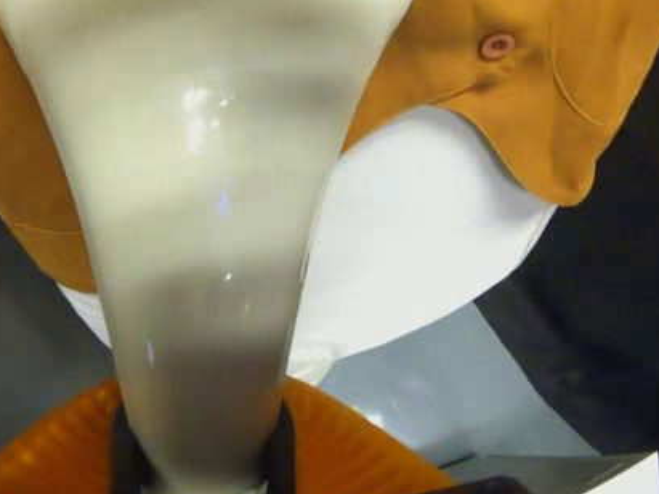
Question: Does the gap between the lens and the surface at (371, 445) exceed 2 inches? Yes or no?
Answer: Yes.

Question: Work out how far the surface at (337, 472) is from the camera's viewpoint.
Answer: 4 inches.

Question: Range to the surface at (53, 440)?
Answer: 4 inches.

